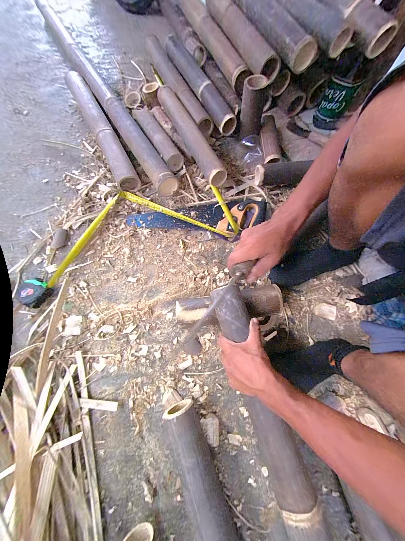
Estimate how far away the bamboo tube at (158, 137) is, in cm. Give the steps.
Edge pixels: (138, 109), (181, 169)
True size ≈ 28.6 cm
Size in the image = √((181 − 138)² + (169 − 109)²) = 74 px
Focal length ≈ 180 px
Depth = focal length × true size / size in the image = 180 × 28.6 / 74 = 69.6 cm
